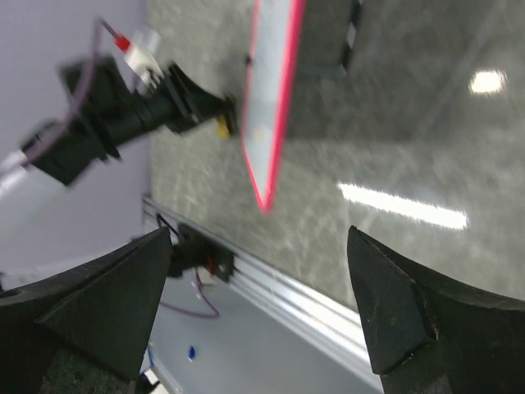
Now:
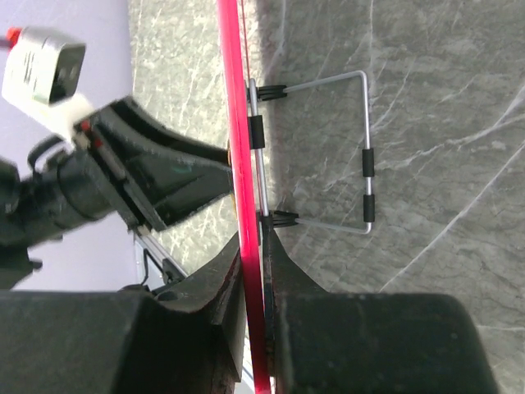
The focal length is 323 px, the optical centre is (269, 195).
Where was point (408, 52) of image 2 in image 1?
out of view
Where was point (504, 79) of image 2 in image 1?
out of view
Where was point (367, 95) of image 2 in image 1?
out of view
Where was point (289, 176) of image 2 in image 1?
[315, 78]
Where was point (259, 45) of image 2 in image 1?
out of view
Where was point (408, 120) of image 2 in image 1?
out of view
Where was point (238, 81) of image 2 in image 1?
moved
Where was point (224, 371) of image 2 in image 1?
on the gripper
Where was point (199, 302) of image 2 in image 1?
on the gripper
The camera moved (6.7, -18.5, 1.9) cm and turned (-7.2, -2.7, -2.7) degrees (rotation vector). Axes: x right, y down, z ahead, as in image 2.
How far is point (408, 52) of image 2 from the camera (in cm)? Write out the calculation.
Same point in image 1: out of view, so can't triangulate
Estimated depth ≈ 25.6 cm
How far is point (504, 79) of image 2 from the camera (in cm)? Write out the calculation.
Same point in image 1: out of view, so can't triangulate
Estimated depth ≈ 21.3 cm
